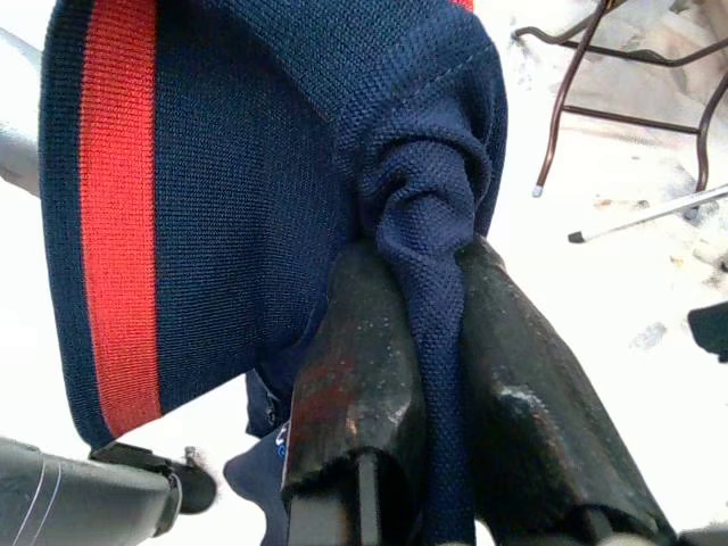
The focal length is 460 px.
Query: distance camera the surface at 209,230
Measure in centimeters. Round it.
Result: around 10 cm
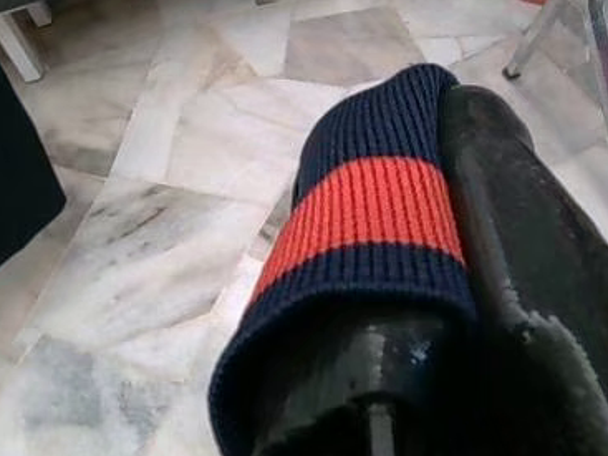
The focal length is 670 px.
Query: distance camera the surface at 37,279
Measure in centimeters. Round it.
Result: around 112 cm
